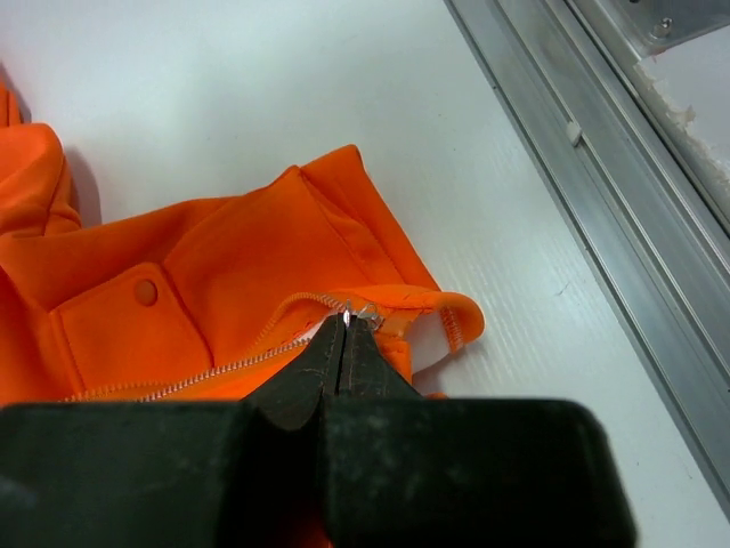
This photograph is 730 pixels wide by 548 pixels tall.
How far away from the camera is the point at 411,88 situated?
294 mm

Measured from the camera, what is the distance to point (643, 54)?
269 millimetres

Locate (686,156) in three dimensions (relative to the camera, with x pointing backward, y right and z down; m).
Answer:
(-0.257, 0.184, -0.068)

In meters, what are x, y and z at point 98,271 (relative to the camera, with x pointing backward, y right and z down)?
(-0.253, -0.155, -0.002)

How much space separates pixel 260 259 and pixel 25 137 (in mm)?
203

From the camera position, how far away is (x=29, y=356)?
0.238 metres

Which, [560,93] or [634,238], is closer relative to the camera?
[634,238]

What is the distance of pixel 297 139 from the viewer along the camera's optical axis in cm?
29.6

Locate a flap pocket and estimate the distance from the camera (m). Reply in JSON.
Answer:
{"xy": [137, 308], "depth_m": 0.254}

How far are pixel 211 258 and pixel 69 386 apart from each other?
0.103 m

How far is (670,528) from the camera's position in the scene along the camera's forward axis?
0.643 feet

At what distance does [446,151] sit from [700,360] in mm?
178

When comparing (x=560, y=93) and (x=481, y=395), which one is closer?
(x=481, y=395)

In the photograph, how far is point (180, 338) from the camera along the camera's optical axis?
0.247 m

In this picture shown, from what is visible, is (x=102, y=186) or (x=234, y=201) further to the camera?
(x=102, y=186)

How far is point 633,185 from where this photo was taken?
264 mm

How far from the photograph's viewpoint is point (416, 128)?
28.4cm

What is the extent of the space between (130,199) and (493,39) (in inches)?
10.78

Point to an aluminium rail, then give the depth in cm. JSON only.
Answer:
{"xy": [593, 171], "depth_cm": 27.3}

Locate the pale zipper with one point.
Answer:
(171, 386)
